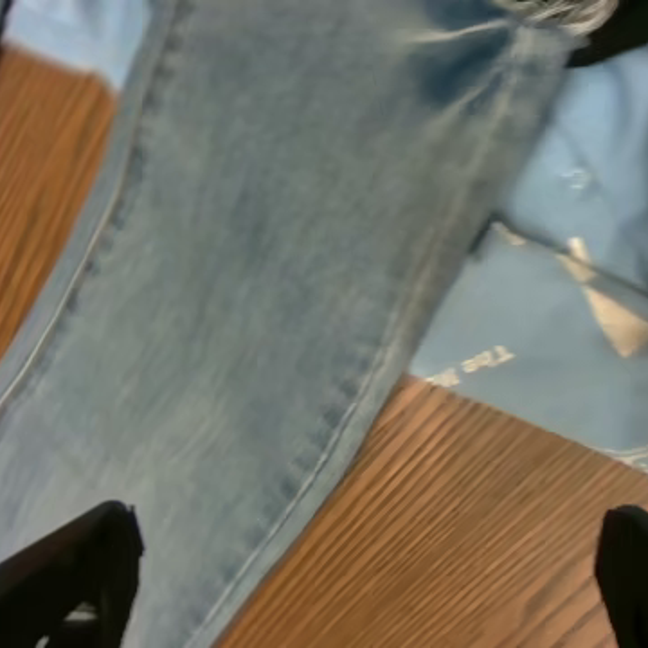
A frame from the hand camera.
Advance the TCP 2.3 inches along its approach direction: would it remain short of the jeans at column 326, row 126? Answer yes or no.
yes
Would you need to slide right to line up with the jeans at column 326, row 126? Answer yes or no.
no
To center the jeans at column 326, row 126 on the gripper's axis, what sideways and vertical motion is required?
left 0.6 inches and up 2.0 inches
